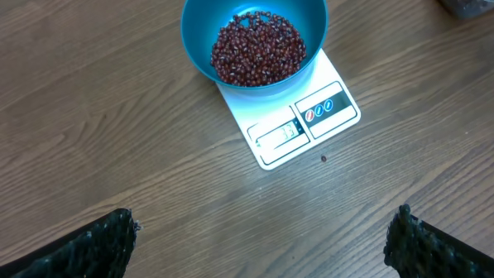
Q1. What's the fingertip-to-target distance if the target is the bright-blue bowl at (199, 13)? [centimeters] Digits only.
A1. 31.1

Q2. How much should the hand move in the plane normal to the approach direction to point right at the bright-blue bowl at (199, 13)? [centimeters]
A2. 8.4 left; 5.5 up

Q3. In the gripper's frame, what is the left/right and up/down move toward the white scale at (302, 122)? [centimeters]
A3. 4.9 right; 7.7 down

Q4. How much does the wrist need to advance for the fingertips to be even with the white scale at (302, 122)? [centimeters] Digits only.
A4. 25.8

